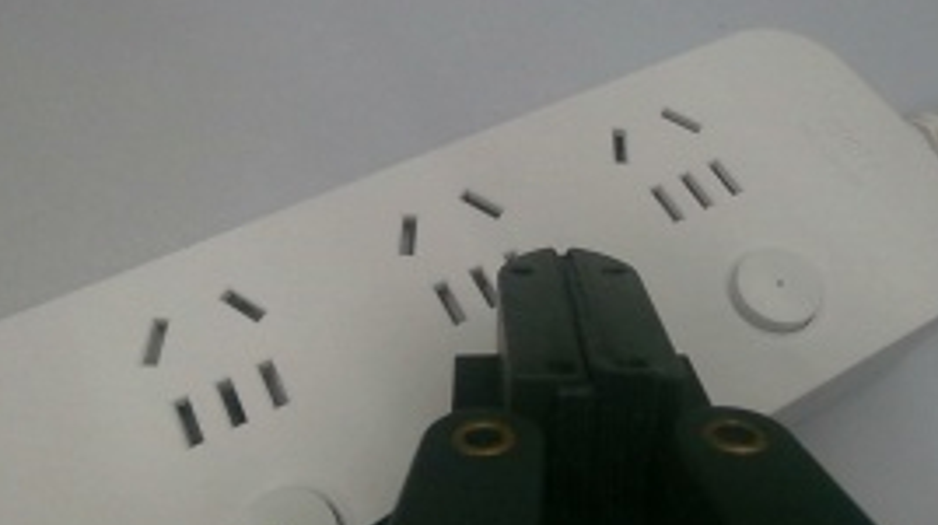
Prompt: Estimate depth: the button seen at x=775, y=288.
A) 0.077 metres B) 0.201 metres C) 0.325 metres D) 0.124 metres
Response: D

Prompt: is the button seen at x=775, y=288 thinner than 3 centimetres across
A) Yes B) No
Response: A

